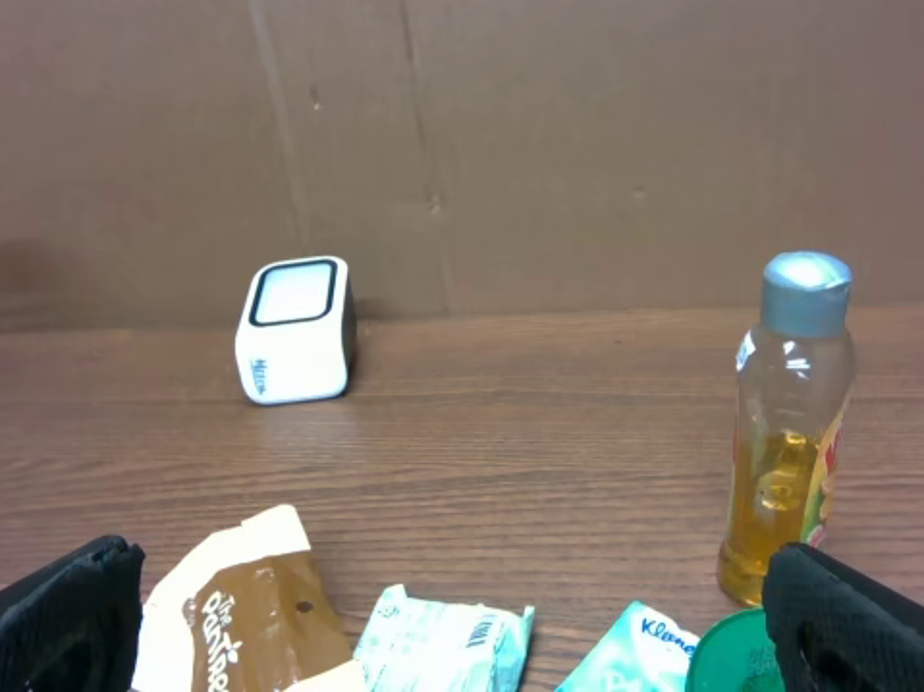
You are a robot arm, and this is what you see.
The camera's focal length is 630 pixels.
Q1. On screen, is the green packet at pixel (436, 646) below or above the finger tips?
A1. Below.

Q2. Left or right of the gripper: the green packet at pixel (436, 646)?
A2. Left.

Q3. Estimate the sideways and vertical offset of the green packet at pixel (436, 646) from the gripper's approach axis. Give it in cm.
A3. 1.4 cm left / 16.2 cm down.

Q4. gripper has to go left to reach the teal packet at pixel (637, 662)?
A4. Nope.

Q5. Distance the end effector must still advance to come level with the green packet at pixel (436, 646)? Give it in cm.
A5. About 12.0 cm.

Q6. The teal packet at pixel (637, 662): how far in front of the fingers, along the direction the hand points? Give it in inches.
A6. About 3.9 in.

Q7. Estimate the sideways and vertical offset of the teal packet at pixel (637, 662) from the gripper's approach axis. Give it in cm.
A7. 6.7 cm right / 14.6 cm down.

